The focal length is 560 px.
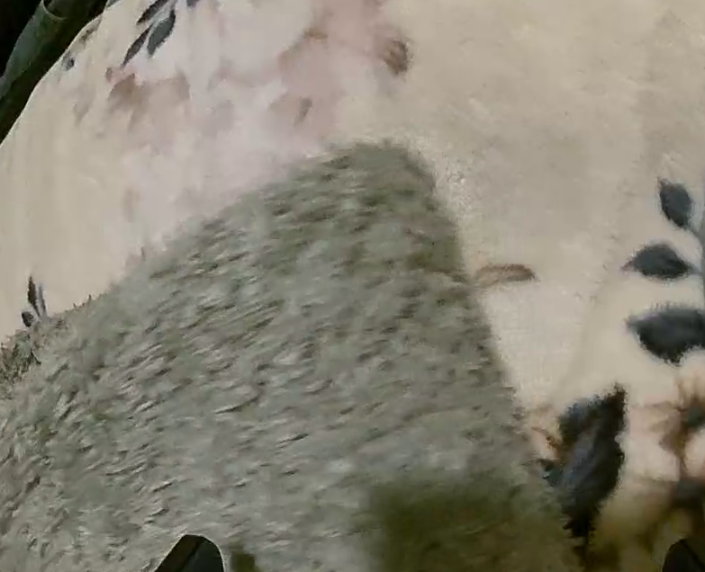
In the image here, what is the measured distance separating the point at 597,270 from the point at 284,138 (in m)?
0.128

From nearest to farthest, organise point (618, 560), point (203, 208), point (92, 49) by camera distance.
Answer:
point (618, 560) → point (203, 208) → point (92, 49)

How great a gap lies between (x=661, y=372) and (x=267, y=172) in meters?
0.163

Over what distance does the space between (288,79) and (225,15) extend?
0.069m

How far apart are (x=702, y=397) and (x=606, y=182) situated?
7.4 cm

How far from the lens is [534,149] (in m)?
0.168

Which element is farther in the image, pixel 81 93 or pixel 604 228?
pixel 81 93

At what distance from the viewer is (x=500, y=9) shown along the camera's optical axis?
170mm

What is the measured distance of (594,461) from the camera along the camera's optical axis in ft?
0.506

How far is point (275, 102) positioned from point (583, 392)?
0.162 meters

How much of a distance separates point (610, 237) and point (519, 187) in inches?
1.33

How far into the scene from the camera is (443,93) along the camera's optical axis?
18.1cm

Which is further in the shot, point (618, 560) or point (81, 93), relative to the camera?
point (81, 93)

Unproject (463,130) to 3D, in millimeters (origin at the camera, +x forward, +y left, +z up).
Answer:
(178, -35, 53)

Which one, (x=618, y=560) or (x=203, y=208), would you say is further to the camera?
(x=203, y=208)

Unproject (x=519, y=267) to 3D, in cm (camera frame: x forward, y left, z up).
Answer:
(17.5, -5.4, 0.7)

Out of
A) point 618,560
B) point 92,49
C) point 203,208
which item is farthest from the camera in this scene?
point 92,49

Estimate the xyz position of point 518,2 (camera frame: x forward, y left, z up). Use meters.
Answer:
(0.167, -0.051, 0.100)

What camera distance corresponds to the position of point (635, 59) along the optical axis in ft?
0.492

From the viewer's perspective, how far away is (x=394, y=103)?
190mm

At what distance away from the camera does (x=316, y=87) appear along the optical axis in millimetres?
209

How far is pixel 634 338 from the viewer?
0.156 m

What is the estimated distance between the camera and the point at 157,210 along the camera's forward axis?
10.10 inches
